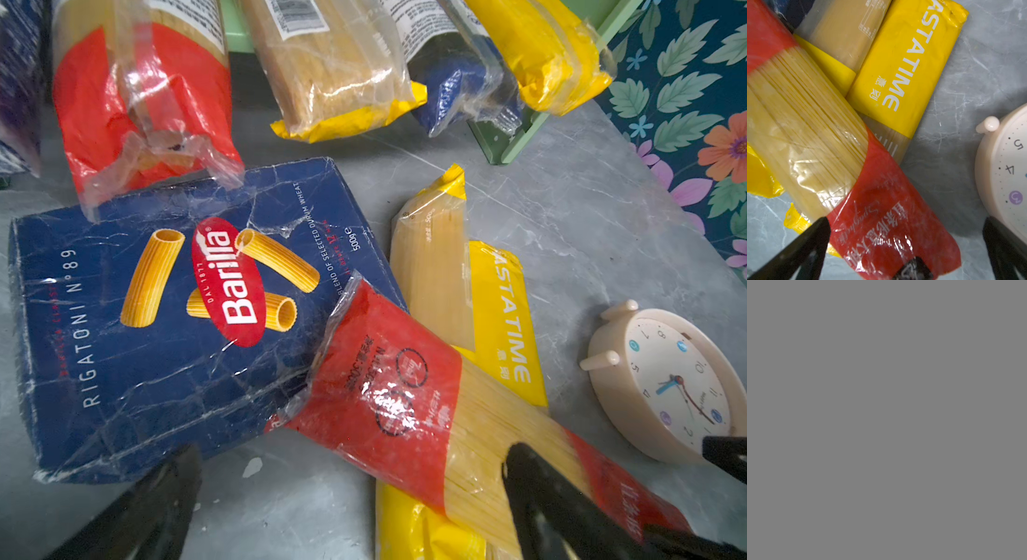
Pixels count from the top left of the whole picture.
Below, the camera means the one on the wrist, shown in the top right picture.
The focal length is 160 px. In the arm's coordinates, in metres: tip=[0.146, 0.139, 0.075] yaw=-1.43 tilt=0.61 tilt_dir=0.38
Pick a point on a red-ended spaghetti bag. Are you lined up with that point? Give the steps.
Red-ended spaghetti bag: pixel (807, 126)
Spot straight below the gripper: (908, 211)
Gap right in the image ≈ -0.072 m
Gap up in the image ≈ 0.059 m
Image right, in the arm's axes = (cos(yaw), sin(yaw)) = (cos(-1.43), sin(-1.43)) = (0.140, -0.990)
Image up, in the arm's axes = (-sin(yaw), cos(yaw)) = (0.990, 0.140)
Move = gap right × image right + gap up × image up = -0.072 × (0.140, -0.990) + 0.059 × (0.990, 0.140) = (0.048, 0.080) m
New position = tip + move = (0.146, 0.139) + (0.048, 0.080) = (0.194, 0.219) m
Distance to move = √(0.048² + 0.080²) = 0.093 m
Lined up (within 0.02 m)? 0.093 ≥ 0.02, so no
